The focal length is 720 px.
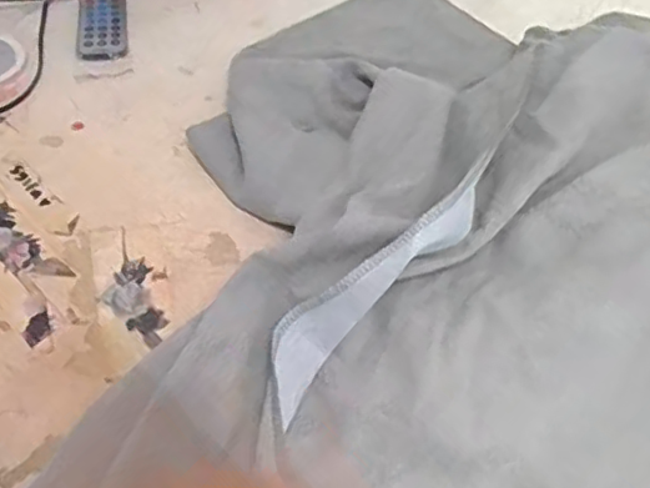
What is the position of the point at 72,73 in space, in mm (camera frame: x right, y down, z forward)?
(-196, -133, 532)

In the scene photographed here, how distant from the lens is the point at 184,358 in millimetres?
370

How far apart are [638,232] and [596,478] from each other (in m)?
0.118

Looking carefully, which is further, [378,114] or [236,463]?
[378,114]

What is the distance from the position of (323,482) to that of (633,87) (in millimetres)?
286

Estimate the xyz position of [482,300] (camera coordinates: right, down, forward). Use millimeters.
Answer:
(74, 27, 380)

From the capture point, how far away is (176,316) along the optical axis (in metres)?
0.424

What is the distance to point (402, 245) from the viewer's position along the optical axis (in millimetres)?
363

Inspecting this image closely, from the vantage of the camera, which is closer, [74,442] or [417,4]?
[74,442]

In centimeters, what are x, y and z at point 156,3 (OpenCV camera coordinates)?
(-14.7, -21.1, 60.6)

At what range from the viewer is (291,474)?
0.351 meters

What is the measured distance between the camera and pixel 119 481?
0.341 metres

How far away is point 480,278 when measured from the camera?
1.304ft

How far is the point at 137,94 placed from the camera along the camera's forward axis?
1.762ft

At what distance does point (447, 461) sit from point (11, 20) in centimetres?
48.1

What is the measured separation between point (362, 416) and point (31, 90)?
35.0 cm

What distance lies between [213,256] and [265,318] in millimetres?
87

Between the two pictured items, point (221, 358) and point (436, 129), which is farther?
point (436, 129)

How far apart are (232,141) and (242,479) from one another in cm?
22.9

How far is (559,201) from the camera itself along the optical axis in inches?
15.92

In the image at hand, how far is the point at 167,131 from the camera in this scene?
1.698ft

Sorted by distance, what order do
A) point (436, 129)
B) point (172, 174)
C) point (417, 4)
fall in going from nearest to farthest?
point (436, 129) < point (172, 174) < point (417, 4)

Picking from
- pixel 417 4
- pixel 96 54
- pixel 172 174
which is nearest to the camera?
pixel 172 174
